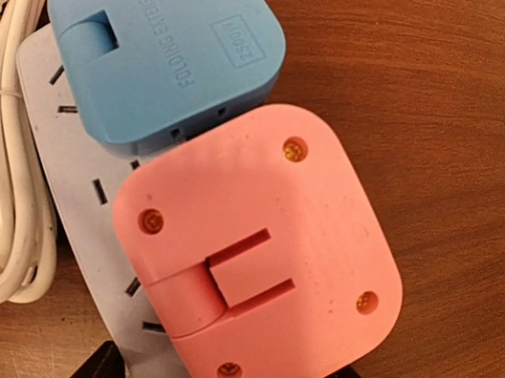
[request] is the white power strip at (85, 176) within 3.3 centimeters of the gripper axis? Return JSON.
[reply] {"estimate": false}
[request] To get to the pink plug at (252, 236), what vertical direction in the photo does the white power strip need to move in? Return JSON.
[reply] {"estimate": "down"}
[request] Given that the pink plug won't move, must the white power strip go left or right to reach it? Return JSON.
[reply] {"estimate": "right"}
